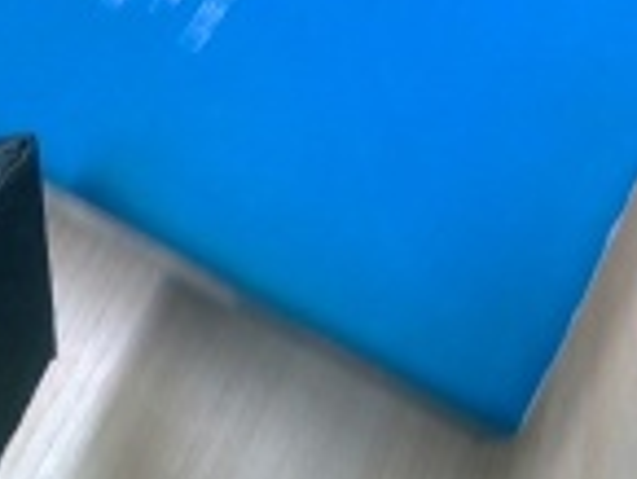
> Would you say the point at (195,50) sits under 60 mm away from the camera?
no
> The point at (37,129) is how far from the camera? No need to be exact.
111 mm
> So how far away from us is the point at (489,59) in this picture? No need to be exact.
116 mm
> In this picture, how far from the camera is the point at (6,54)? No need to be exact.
117 mm
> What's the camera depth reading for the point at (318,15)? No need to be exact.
118 mm
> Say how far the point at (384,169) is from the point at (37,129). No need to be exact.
41 mm
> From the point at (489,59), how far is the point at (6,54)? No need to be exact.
60 mm
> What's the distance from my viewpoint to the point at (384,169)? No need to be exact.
113 mm
